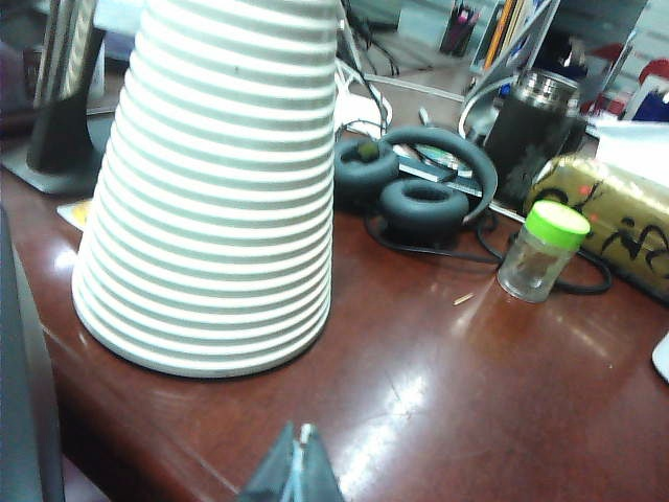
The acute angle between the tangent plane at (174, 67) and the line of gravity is 15°.
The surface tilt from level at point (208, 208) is 74°.
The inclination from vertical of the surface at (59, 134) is 8°.
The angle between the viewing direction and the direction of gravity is 57°.
